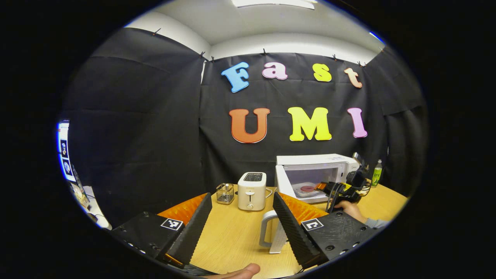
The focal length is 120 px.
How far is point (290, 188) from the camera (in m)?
0.243
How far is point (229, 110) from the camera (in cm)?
96.5
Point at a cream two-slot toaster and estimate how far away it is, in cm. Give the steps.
Position in the image: (252, 190)
Edges: (237, 191), (266, 191)
Size in pixels = 266 − 237 = 29 px
Physical size ≈ 11.7 cm
Depth = focal length × physical size / size in pixels = 120 × 11.7 / 29 = 48.4 cm
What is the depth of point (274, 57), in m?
0.936
